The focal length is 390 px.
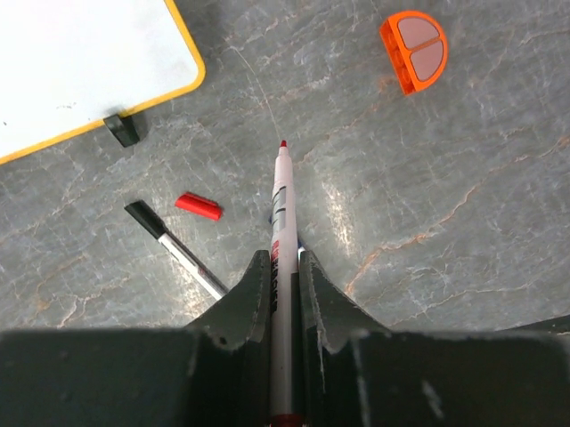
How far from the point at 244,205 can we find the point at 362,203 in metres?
0.112

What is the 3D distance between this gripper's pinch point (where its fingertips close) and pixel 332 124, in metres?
0.228

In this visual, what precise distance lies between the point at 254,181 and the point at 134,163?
0.364ft

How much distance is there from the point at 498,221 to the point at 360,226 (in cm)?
13.5

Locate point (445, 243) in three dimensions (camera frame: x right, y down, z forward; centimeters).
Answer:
(15.6, 2.9, 37.0)

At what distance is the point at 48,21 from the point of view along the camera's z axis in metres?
0.255

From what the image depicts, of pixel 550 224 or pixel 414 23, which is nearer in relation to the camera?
pixel 414 23

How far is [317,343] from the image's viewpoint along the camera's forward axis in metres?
0.070

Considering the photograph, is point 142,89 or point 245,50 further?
point 245,50

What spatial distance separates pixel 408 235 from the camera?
1.209 ft

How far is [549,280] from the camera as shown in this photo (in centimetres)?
37.8

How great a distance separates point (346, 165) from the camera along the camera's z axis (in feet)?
1.170

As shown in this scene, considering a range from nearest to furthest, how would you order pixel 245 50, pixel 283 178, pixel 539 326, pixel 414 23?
pixel 283 178 → pixel 414 23 → pixel 245 50 → pixel 539 326

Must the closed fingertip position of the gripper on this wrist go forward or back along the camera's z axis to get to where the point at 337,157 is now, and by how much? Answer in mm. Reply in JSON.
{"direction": "forward", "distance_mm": 206}

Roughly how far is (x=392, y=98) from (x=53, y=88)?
27.8 centimetres

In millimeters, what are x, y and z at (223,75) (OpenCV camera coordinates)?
(-54, -123, 342)

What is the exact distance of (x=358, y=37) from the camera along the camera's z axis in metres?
0.338

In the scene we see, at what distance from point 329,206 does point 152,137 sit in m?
0.174

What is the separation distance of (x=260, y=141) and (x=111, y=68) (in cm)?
13.2

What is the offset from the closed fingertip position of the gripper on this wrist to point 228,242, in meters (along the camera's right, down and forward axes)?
(-0.055, 0.010, 0.218)

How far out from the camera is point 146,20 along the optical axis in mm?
272

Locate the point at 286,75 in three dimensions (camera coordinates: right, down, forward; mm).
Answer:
(1, -123, 343)

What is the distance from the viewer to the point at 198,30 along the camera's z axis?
336 mm

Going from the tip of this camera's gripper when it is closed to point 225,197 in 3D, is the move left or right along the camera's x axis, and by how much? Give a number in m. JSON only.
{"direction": "left", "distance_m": 0.057}

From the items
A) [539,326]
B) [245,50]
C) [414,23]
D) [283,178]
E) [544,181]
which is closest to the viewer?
[283,178]

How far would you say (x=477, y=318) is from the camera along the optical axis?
38.4 cm

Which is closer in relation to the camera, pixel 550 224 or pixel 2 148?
pixel 2 148
